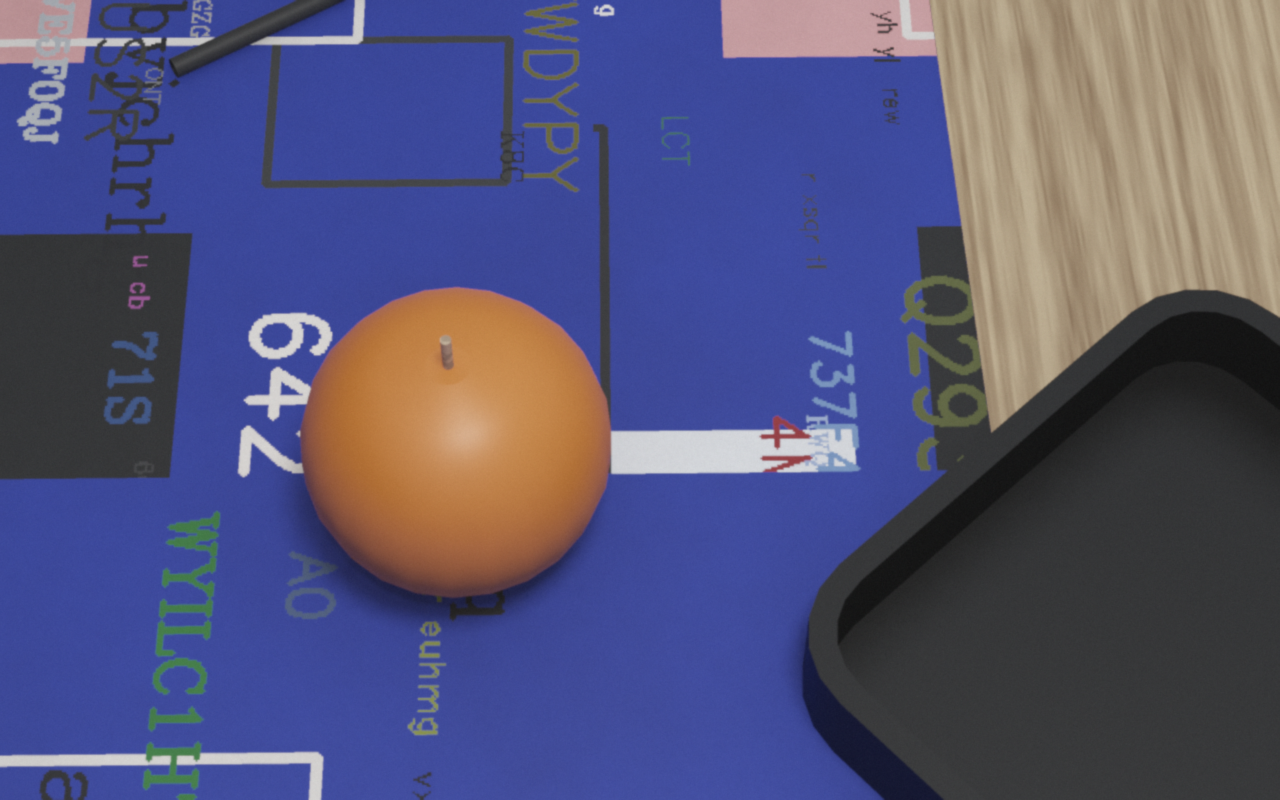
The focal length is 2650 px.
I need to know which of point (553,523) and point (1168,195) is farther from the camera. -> point (1168,195)
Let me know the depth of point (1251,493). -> 63.8 centimeters
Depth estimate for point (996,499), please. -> 63.6 centimeters
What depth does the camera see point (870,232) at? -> 68.4 centimeters
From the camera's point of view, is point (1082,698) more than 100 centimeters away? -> no
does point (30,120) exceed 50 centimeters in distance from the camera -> yes
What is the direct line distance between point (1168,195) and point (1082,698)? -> 15.0 centimeters
